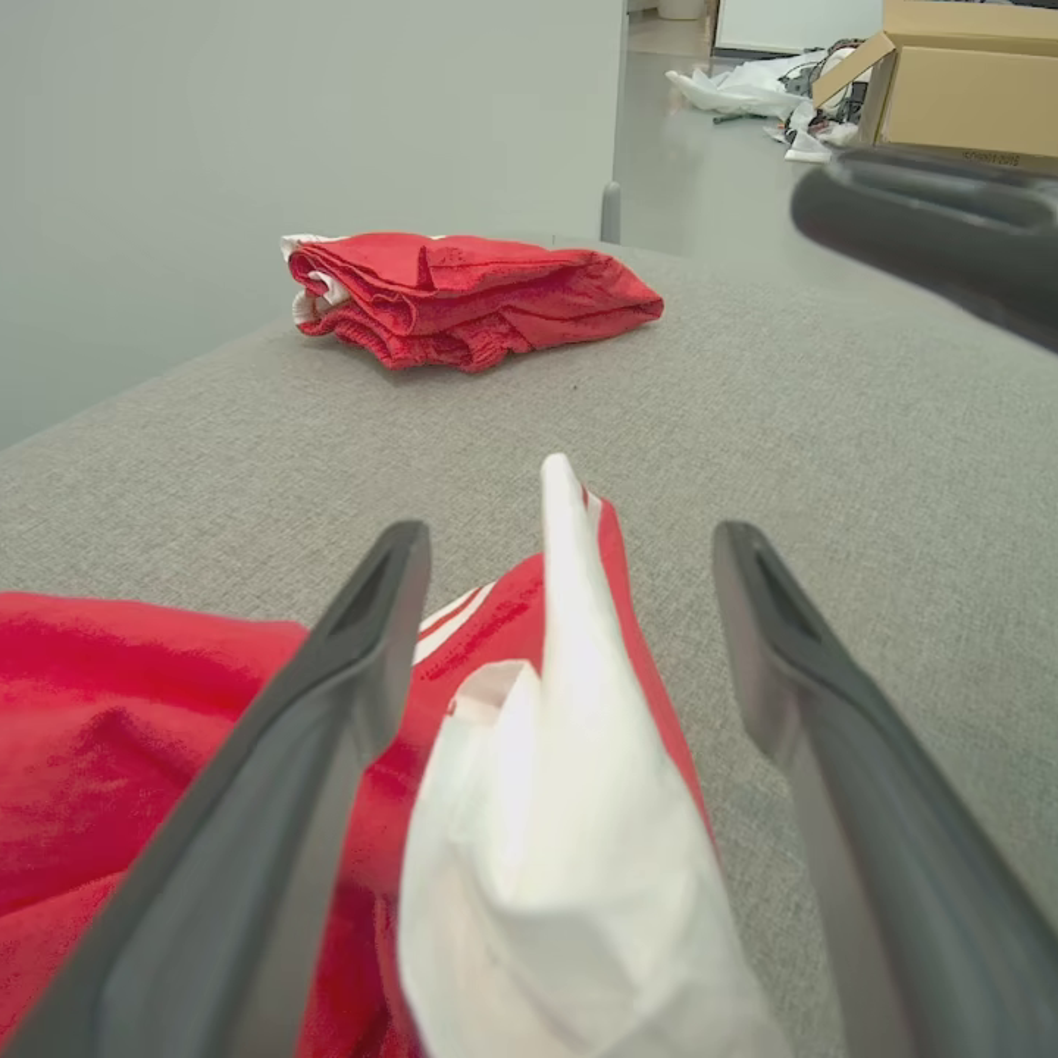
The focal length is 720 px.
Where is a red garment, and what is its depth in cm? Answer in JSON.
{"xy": [463, 299], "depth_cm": 35.1}
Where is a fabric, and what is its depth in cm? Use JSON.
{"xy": [836, 413], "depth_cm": 36.0}
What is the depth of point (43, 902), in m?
0.11
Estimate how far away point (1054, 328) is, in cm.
8.8
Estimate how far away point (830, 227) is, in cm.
9.9
